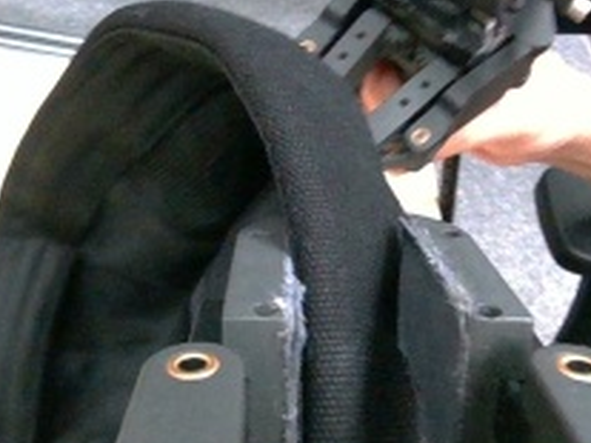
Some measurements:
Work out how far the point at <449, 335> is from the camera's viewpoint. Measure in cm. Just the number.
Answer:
7.8
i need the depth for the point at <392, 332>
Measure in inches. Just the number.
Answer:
3.8
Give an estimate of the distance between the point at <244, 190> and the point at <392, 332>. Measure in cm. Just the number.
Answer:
10.6
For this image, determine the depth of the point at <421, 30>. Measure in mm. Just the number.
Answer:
213
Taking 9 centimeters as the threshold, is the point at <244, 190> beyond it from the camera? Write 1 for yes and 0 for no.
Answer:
1
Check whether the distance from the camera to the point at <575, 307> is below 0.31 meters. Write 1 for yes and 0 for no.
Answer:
0
